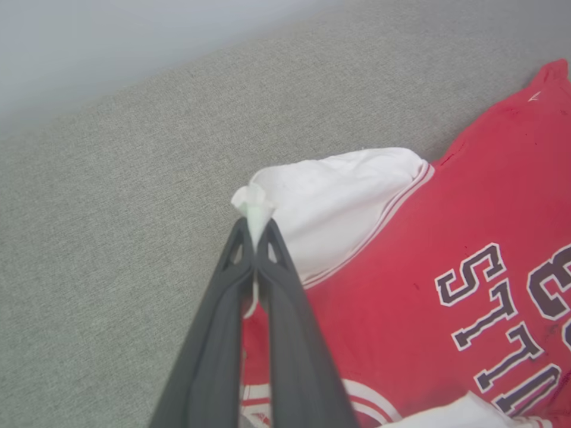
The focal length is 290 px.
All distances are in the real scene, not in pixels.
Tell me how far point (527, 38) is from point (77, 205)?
0.54m

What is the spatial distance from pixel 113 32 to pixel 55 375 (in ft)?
1.30

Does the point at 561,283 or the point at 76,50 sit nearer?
the point at 561,283

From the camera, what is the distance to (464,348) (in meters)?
0.22

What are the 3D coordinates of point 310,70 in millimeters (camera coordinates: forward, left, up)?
(313, -28, 156)

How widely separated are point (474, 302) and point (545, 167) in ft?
0.52

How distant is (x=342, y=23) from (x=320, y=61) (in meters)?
0.08

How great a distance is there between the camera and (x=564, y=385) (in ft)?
0.73

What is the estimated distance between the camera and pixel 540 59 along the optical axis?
34.9cm

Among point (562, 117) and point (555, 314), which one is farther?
point (562, 117)

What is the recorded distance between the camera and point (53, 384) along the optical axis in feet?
0.62

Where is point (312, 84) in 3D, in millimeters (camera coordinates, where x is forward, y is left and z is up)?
(304, -29, 136)

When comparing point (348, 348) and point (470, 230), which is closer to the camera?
point (348, 348)

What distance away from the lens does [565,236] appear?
0.26 meters

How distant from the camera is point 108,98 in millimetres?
292

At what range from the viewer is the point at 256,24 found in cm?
46.7

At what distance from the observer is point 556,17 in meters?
0.39

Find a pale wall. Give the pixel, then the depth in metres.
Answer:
(5, 60), 0.314 metres
